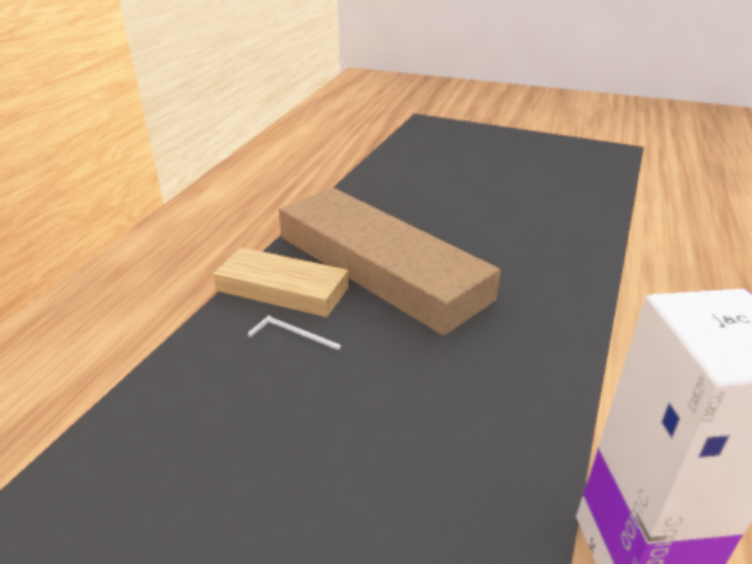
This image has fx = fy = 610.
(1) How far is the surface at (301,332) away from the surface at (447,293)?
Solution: Approx. 8 cm
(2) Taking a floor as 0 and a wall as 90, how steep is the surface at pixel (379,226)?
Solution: Approx. 0 deg
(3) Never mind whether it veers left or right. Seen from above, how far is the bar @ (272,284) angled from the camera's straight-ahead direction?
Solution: Approx. 70 deg
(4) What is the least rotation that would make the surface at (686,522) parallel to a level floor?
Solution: Approx. 90 deg
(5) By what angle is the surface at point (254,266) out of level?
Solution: Approx. 0 deg
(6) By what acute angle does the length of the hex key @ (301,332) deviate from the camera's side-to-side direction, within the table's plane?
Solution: Approx. 31 deg
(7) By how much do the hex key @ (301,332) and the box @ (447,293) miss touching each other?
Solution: Approx. 5 cm
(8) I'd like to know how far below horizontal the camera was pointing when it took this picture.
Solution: Approx. 35 deg
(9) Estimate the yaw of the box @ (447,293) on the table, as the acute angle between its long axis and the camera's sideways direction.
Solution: Approx. 46 deg
